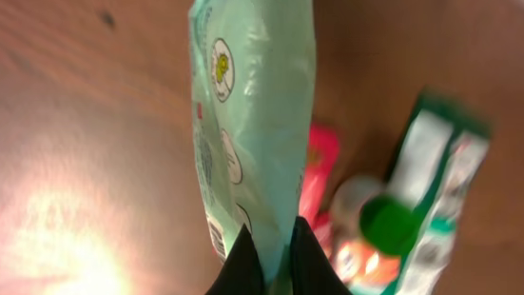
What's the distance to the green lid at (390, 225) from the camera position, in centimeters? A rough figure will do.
31
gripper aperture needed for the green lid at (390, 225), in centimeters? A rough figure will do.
6
